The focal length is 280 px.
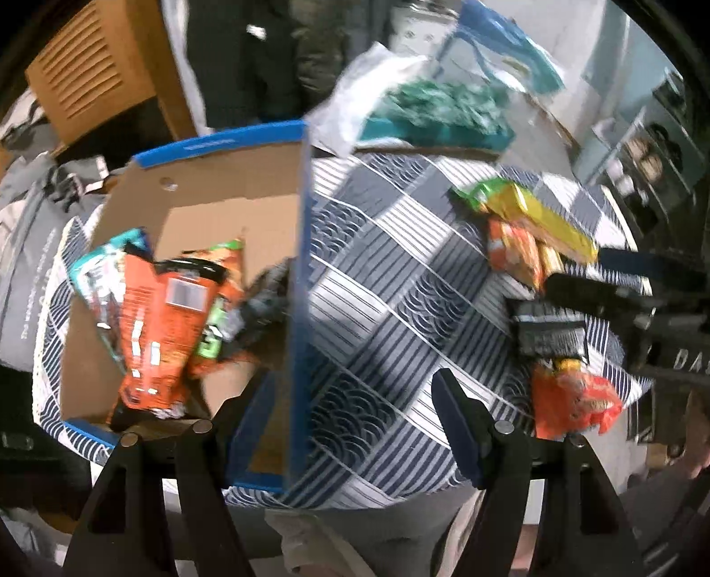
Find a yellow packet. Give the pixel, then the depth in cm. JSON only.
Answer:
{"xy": [546, 221], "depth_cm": 25.8}

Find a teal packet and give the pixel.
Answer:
[99, 271]

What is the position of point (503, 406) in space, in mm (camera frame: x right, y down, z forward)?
(154, 120, 233)

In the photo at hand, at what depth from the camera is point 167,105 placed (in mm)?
440

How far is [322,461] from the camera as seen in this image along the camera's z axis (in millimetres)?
209

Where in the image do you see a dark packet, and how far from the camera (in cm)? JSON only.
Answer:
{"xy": [263, 306], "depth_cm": 18.0}

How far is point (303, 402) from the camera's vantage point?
0.638 feet

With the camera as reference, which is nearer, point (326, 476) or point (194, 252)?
point (326, 476)

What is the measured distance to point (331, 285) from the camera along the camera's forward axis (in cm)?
27.7

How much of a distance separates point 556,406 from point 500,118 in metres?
0.503

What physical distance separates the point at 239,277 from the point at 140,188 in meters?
0.186

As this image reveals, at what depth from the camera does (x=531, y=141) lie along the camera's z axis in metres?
1.056

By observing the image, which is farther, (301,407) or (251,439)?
(301,407)

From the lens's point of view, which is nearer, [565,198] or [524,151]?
[565,198]

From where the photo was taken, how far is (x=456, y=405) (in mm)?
84

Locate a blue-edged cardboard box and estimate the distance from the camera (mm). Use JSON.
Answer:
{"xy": [219, 146], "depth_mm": 238}

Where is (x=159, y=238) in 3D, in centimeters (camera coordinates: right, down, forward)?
(-26.3, -7.0, 29.8)

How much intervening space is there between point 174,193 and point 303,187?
8.98 inches

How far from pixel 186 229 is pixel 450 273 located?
1.098 ft

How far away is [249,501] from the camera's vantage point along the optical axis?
0.603 ft

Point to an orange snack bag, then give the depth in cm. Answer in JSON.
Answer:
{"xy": [160, 329], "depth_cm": 16.7}

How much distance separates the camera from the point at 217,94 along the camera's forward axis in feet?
1.239
